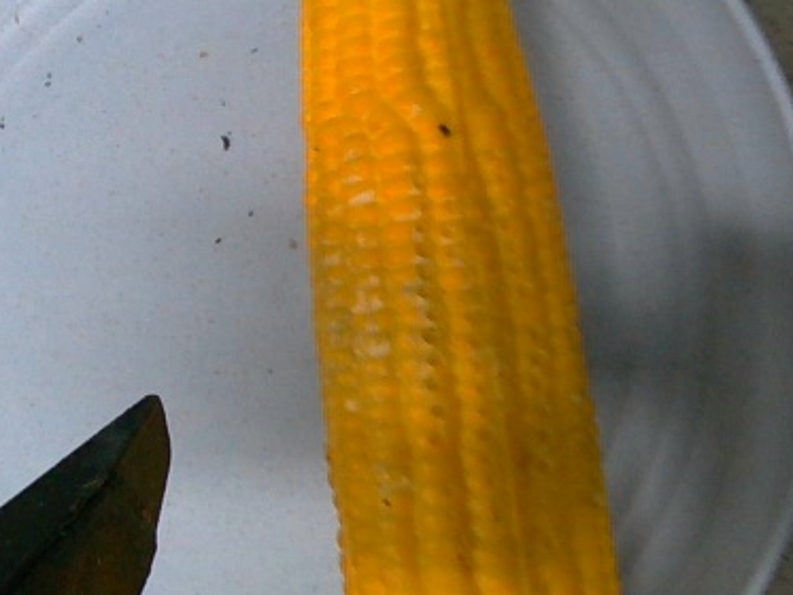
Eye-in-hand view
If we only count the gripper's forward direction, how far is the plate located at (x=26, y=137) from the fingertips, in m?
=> 0.096 metres
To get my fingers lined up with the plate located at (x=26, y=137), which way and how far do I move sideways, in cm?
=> 9.8 centimetres left
